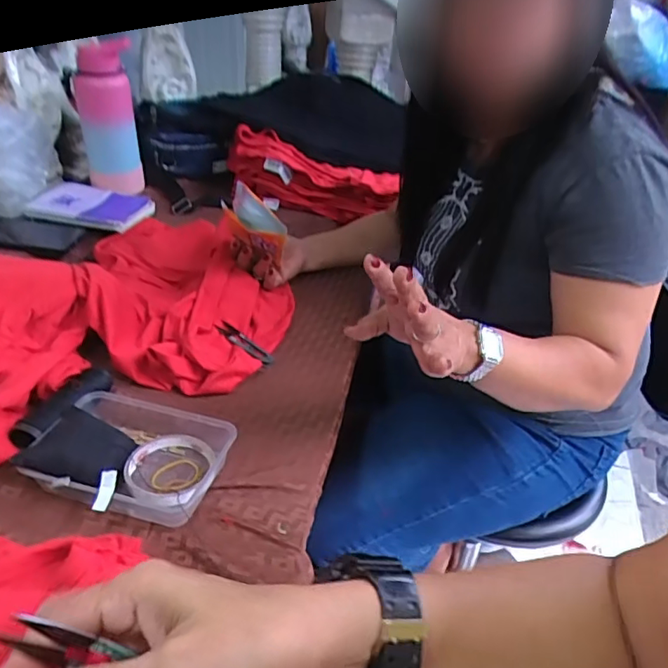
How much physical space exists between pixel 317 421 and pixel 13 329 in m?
0.36

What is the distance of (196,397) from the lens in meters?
0.63

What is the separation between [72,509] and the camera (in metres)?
0.50

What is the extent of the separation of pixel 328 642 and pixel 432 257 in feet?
1.92

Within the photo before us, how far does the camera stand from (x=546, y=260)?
60.9 centimetres

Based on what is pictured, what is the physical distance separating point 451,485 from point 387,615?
17.56 inches

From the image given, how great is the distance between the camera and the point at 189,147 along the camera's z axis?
108.2cm

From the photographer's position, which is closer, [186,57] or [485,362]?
[485,362]

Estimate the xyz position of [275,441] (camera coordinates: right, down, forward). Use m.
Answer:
(-0.064, 0.116, 0.596)

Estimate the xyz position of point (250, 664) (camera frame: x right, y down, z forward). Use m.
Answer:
(-0.034, 0.132, 0.219)

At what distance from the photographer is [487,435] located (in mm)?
691

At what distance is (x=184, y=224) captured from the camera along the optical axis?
0.95 meters

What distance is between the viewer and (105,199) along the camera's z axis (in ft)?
3.19

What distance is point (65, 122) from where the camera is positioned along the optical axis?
107.8cm

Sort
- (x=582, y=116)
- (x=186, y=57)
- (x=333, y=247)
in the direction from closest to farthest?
(x=582, y=116), (x=333, y=247), (x=186, y=57)

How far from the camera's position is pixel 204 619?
0.742 ft

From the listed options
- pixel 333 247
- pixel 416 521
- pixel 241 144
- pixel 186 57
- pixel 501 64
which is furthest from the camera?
pixel 186 57

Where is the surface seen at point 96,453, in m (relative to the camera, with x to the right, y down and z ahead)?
(-0.219, 0.110, 0.504)

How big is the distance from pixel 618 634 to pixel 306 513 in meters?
0.28

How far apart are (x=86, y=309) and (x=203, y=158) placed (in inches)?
22.20

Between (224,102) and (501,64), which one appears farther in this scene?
(224,102)

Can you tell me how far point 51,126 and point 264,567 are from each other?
93.0 centimetres

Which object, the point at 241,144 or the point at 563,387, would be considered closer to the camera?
the point at 563,387
